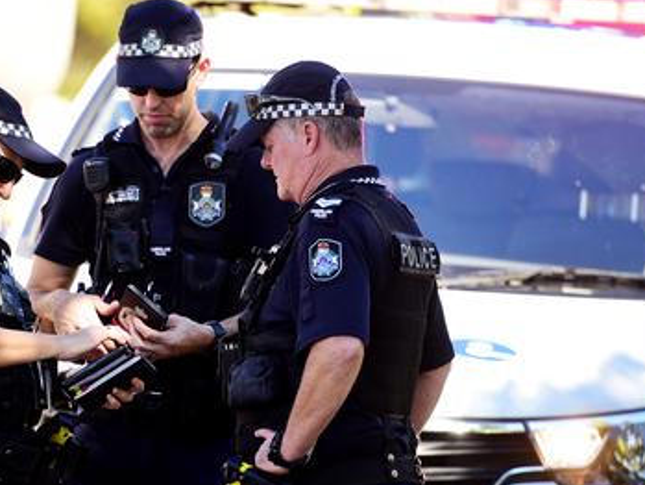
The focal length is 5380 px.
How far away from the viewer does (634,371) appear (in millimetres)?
13833

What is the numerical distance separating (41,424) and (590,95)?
4.37m

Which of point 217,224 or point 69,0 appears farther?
point 69,0

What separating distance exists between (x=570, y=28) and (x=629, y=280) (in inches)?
107

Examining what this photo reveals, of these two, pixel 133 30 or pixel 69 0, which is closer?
pixel 133 30

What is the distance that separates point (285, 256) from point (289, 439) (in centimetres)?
47

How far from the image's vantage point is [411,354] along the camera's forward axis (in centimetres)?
1133

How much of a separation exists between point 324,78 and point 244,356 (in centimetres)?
66

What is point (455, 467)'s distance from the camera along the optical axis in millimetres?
13504

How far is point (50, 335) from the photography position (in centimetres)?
1169

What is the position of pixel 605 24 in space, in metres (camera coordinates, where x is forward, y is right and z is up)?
(18.07, 0.95, 0.73)

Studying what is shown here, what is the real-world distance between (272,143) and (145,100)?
5.22 feet

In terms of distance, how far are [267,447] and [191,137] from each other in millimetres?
2024

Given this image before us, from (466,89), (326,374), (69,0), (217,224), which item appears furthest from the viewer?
(69,0)

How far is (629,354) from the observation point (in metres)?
13.9

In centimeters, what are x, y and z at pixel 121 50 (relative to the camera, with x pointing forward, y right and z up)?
(1306, -49, 46)

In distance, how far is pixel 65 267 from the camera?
13.6 metres

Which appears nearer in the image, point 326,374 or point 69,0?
point 326,374

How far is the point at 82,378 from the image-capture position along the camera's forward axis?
40.0ft

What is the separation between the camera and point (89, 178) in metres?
13.2

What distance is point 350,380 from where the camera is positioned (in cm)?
1097

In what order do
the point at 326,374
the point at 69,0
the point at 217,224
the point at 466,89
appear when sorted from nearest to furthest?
the point at 326,374, the point at 217,224, the point at 466,89, the point at 69,0

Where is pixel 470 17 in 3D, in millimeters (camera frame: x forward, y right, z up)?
(19125, 525, 798)
